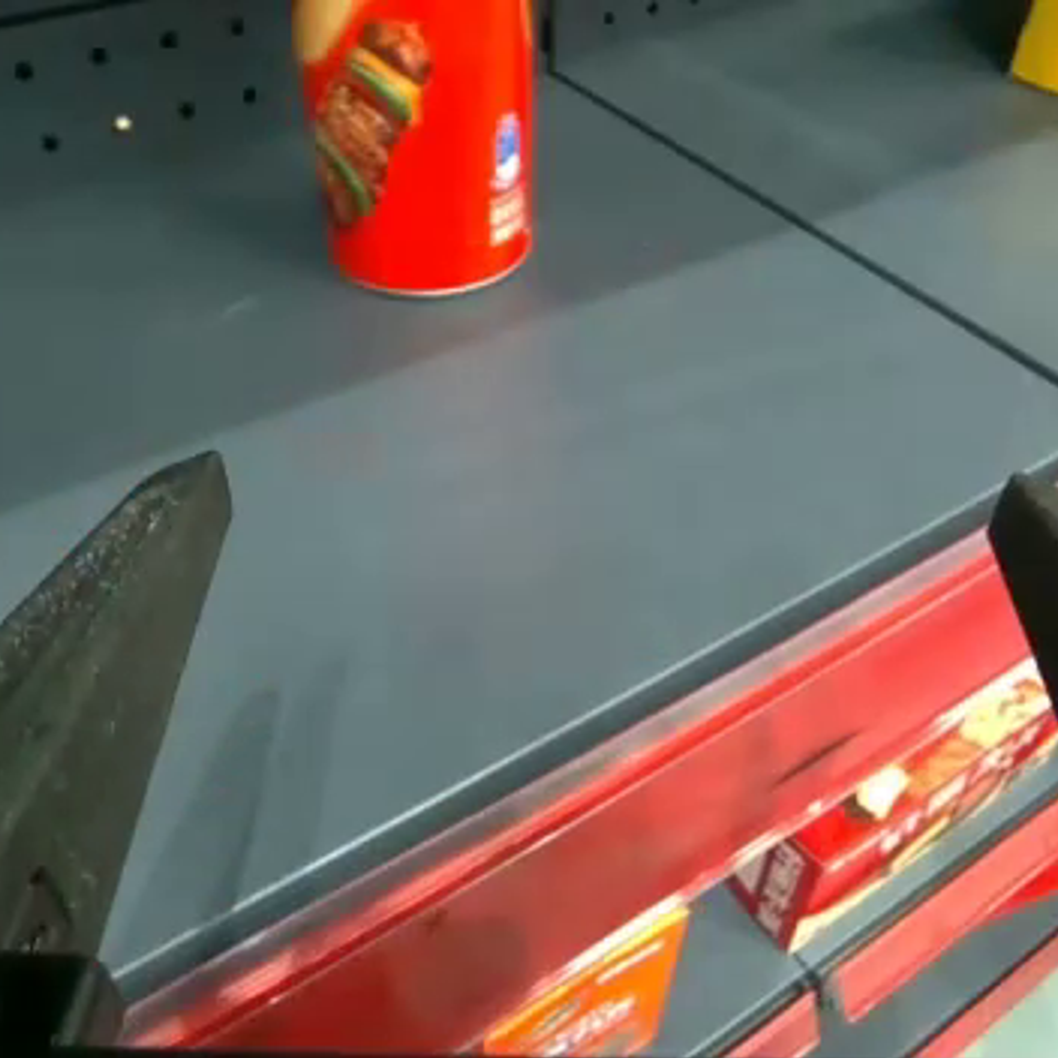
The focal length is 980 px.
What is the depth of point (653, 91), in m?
0.42
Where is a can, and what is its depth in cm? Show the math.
Location: (416, 64)
Edge pixels: (317, 148), (530, 148)
Apparent span = 530 - 317 = 213 px
Physical span ≈ 6.7 cm
Depth = focal length * physical span / apparent span = 980 * 6.7 / 213 = 30.8 cm
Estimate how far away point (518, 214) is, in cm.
32.4
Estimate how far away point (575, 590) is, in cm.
23.5
